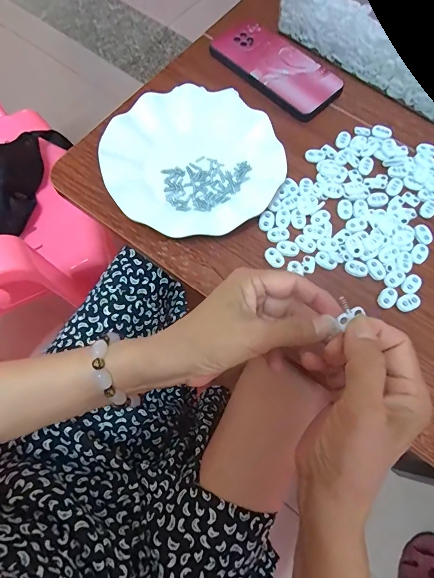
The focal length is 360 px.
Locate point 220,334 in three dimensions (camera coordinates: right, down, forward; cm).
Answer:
(0.3, 3.1, 24.7)

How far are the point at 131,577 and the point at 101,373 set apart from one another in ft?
0.715

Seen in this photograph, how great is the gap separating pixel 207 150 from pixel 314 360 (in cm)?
26.7

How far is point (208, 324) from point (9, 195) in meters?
0.521

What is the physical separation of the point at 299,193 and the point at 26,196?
47.9cm

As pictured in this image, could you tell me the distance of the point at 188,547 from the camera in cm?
33.2

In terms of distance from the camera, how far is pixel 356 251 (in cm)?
37.1

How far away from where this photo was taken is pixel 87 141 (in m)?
0.413

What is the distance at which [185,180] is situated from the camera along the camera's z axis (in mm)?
396

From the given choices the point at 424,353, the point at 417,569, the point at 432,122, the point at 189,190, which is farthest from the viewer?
the point at 417,569

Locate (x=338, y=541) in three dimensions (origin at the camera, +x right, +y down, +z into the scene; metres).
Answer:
(0.074, 0.153, 0.221)

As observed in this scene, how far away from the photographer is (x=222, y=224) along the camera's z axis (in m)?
0.362

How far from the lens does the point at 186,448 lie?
43.7 cm

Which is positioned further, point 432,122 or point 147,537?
point 432,122

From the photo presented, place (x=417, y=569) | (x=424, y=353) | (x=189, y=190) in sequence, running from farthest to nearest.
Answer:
(x=417, y=569)
(x=189, y=190)
(x=424, y=353)

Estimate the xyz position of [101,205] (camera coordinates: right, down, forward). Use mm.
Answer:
(-124, -90, 391)

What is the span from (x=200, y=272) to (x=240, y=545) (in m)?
0.257

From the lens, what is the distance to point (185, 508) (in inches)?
13.62

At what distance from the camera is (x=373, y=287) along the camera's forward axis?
363 millimetres

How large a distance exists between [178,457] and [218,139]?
368 mm

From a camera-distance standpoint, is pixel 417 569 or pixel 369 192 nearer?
pixel 369 192

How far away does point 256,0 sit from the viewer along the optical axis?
19.96 inches

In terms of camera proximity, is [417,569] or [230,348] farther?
[417,569]
